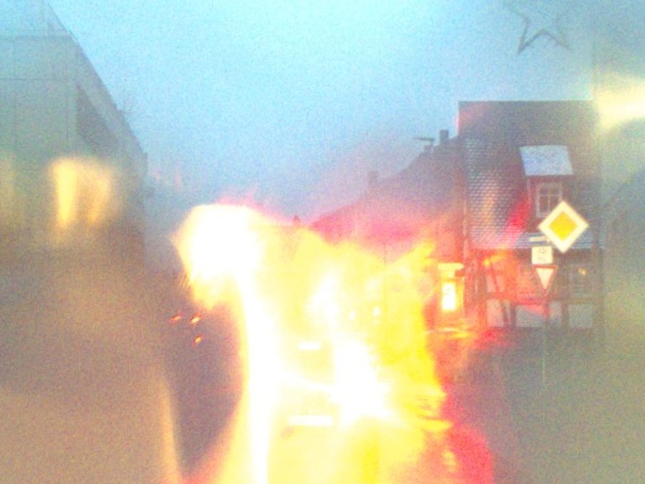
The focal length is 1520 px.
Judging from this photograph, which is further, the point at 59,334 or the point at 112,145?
the point at 112,145

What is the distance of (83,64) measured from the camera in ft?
180

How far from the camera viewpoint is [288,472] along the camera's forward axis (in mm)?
17467

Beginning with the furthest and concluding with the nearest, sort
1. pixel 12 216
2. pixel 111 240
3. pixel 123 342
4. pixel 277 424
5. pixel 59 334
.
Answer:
pixel 111 240
pixel 123 342
pixel 12 216
pixel 59 334
pixel 277 424

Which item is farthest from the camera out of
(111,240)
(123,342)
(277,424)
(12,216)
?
(111,240)

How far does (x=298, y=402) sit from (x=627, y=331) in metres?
5.32

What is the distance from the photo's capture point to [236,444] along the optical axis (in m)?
17.6

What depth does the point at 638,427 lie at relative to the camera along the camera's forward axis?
62.4ft

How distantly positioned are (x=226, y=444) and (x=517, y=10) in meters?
9.30

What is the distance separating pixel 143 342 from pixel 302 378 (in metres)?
46.9

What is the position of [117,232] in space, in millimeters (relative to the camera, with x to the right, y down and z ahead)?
(-9361, -417, 70155)

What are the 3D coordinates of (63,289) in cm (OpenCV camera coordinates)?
(-921, 163, 5463)

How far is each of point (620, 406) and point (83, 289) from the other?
35.2 m

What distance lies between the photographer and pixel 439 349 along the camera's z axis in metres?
41.4

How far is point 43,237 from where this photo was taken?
54272 millimetres

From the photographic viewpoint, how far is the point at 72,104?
54673mm

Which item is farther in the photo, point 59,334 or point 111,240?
point 111,240

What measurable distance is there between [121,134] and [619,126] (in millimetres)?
51395

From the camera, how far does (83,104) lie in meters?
54.6

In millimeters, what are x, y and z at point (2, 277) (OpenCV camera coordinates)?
(-11291, 1223, 54323)

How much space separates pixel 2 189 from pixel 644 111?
39.5 m

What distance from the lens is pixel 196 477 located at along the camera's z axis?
17.5 m

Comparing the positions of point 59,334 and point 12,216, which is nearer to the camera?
point 59,334
